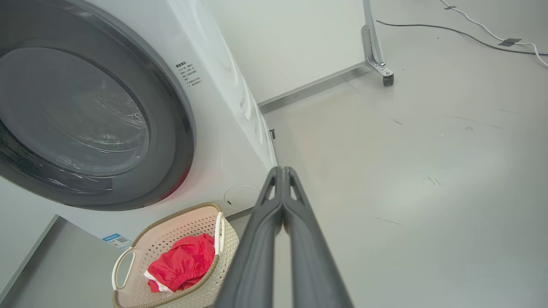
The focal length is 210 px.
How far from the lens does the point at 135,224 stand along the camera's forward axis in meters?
0.63

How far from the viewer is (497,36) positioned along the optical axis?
88.0cm

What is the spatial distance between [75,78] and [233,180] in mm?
387

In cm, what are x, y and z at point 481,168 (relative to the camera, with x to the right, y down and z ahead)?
(53.5, 0.0, 51.3)

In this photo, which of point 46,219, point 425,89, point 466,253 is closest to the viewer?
point 466,253

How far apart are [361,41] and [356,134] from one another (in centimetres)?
48.0

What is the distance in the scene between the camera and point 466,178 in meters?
0.51

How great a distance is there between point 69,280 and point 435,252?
1.22 metres

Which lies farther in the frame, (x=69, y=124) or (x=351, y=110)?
(x=351, y=110)

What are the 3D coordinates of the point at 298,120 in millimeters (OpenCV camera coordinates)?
(123, -230, 998)

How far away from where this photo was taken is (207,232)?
64.5cm

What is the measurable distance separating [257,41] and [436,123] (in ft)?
2.47

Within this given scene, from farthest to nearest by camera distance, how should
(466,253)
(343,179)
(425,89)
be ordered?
1. (425,89)
2. (343,179)
3. (466,253)

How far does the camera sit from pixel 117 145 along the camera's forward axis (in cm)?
49.9

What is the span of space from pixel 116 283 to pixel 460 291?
2.395ft

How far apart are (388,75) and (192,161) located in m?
0.88

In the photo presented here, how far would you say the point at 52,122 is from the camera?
447mm

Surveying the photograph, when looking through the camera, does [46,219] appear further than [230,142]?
Yes

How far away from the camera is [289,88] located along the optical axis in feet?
3.44

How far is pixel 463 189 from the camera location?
49.6 centimetres

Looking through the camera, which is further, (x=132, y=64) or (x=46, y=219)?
(x=46, y=219)

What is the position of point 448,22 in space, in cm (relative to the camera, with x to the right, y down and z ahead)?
(100.8, -83.0, 113.7)

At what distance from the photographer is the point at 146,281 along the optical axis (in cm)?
54.7
